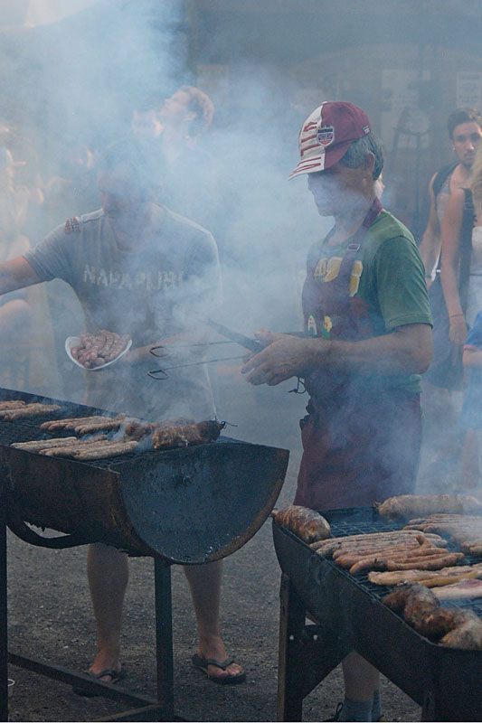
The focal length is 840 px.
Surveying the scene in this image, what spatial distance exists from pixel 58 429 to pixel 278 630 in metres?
1.68

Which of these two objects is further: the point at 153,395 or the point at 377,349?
the point at 153,395

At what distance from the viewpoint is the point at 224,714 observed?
11.7ft

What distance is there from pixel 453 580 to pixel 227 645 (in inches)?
89.2

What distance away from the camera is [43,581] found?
200 inches

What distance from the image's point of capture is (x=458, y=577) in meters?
2.22

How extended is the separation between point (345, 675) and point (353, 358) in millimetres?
1103

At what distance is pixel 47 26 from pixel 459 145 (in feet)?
10.4

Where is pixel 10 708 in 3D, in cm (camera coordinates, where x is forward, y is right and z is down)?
(362, -99, 149)

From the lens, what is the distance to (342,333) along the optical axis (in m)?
3.21

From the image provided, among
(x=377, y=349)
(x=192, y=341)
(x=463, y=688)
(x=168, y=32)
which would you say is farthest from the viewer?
(x=168, y=32)

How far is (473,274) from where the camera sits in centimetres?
584

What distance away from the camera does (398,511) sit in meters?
2.72

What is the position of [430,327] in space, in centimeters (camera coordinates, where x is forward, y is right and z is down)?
(303, 68, -12)

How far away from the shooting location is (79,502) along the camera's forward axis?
2.88 meters

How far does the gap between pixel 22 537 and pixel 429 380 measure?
135 inches

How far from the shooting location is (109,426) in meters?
3.43

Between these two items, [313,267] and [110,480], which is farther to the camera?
[313,267]

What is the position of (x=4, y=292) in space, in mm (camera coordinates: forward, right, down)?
(4340, -1215, -356)

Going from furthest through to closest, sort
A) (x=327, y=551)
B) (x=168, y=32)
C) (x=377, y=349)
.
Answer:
(x=168, y=32), (x=377, y=349), (x=327, y=551)

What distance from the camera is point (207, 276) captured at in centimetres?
416

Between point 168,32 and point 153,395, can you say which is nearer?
point 153,395

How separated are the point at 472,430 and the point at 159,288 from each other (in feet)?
8.64
